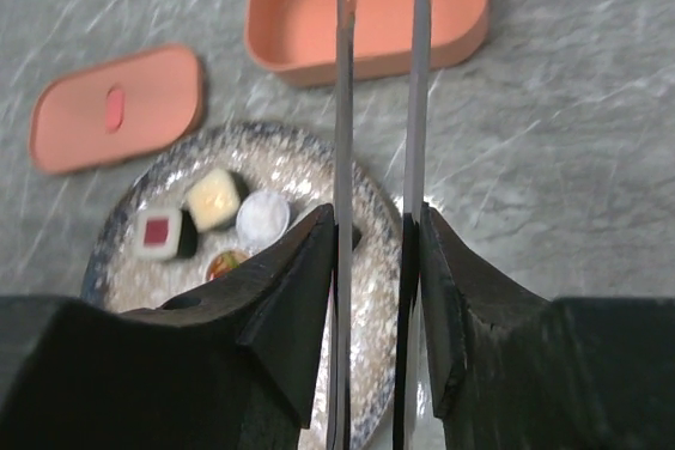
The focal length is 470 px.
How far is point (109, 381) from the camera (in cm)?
4.0
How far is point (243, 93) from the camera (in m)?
0.409
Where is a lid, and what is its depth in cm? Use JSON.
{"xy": [113, 111], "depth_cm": 43.4}
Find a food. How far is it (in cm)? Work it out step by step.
Location: (165, 233)
Edges: (135, 233), (196, 233)
Size in pixels = 196 - 135 = 61 px
Physical size: about 4.6 cm
Depth = focal length * physical size / size in pixels = 470 * 4.6 / 61 = 35.4 cm
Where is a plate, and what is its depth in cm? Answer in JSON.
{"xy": [280, 157], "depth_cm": 37.0}
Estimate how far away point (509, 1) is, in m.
0.366
